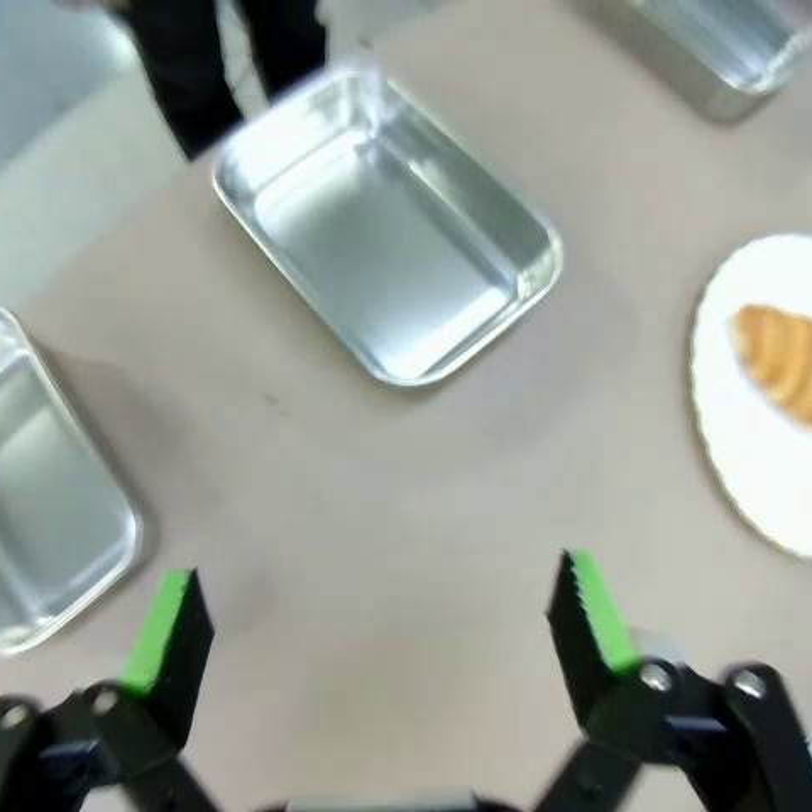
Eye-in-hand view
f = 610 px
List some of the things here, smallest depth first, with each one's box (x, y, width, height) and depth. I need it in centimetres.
- rectangular metal tray: [213, 66, 349, 320], 36.3 cm
- rectangular metal tray: [602, 0, 208, 123], 37.7 cm

